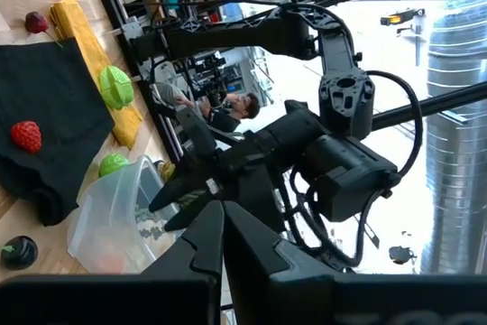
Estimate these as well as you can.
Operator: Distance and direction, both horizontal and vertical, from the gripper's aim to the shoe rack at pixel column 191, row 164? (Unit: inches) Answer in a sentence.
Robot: This photo doesn't show any shoe rack.
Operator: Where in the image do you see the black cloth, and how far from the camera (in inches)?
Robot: column 9, row 117, 10.2 in
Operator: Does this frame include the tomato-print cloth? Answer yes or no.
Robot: no
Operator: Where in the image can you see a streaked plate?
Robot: The camera can't see the streaked plate from here.
